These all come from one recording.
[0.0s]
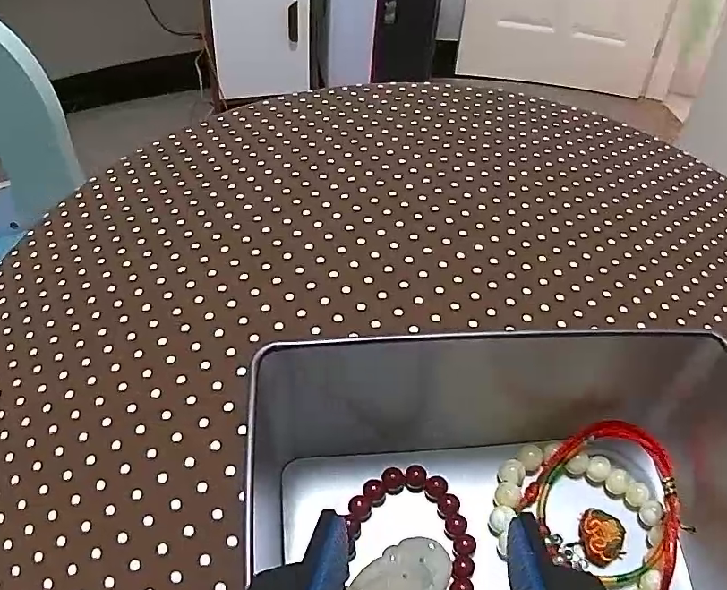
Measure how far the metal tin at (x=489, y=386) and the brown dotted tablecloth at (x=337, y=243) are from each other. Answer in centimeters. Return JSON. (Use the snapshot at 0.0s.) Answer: {"value_cm": 13.5}
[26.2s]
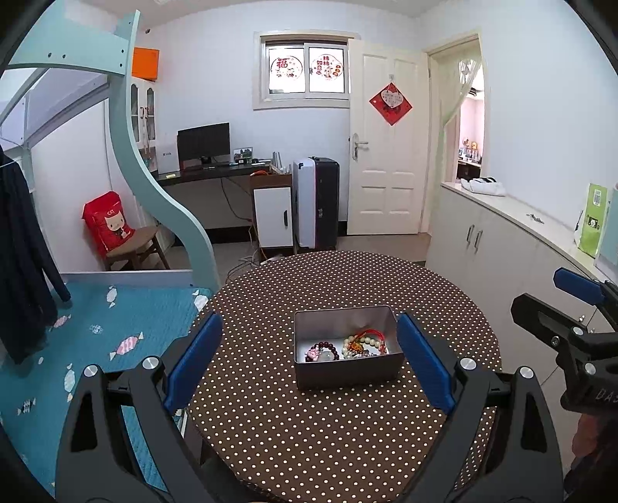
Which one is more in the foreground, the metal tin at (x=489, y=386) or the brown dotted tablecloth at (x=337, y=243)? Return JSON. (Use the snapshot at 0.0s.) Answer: {"value": "metal tin"}
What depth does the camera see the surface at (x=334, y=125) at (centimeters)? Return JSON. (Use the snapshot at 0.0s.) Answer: {"value_cm": 35.7}
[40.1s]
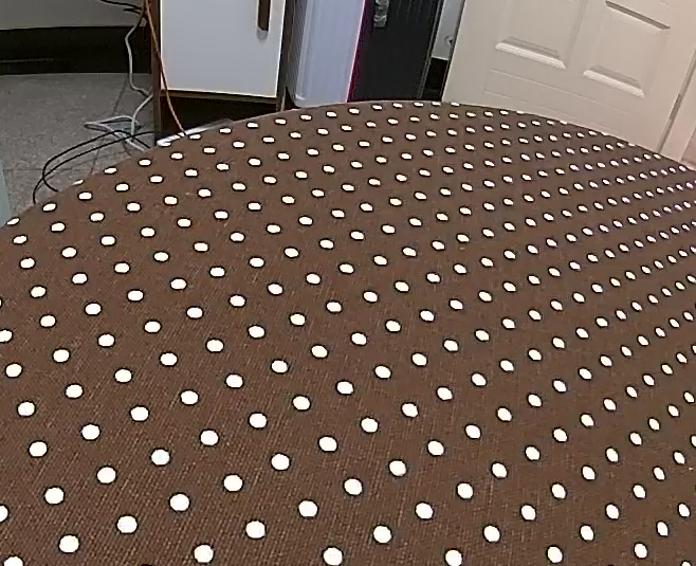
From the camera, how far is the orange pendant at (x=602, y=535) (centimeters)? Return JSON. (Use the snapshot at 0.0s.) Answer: {"value_cm": 16.3}
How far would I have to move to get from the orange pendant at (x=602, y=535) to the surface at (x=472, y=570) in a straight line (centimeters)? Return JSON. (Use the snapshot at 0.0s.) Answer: {"value_cm": 4.9}
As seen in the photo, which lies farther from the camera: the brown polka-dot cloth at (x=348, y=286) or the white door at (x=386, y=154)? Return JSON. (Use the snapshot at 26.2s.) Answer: {"value": "white door"}
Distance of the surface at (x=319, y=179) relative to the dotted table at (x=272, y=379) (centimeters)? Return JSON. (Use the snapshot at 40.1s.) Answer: {"value_cm": 9.3}
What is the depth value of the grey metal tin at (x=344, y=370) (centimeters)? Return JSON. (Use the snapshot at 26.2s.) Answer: {"value_cm": 26.4}
